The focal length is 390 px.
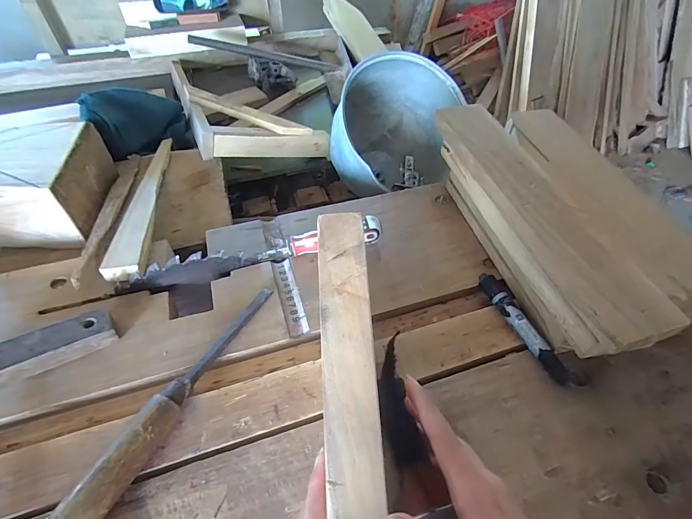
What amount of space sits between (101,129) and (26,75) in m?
0.54

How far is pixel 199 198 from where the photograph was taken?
616 millimetres

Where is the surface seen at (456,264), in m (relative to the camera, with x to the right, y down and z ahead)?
(0.137, 0.006, 0.474)

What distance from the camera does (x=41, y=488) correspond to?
326 millimetres

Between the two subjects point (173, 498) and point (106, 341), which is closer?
point (173, 498)

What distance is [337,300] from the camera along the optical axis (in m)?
0.27

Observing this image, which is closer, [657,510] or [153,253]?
[657,510]

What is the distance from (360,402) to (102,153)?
1.842 feet

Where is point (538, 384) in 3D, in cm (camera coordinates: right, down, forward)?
(18.6, 12.0, 37.1)

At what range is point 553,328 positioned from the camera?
38.2 centimetres

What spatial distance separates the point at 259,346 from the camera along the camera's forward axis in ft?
1.36

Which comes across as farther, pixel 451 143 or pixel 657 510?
pixel 451 143

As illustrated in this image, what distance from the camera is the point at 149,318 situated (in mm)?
432

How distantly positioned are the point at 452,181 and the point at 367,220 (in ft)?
0.51

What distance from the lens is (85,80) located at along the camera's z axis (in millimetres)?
971

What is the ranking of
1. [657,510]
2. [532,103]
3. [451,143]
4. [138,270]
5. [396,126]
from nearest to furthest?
[657,510] < [138,270] < [451,143] < [396,126] < [532,103]

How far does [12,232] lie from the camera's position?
51.9 cm

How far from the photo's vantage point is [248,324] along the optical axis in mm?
425

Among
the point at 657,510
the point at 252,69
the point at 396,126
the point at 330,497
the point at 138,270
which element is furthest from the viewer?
the point at 252,69

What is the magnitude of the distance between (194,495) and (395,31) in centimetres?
279.5

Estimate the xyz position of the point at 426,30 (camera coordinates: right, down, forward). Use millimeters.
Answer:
(510, -1434, 2441)

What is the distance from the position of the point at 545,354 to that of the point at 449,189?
27.3cm

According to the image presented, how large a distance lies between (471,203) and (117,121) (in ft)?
1.89
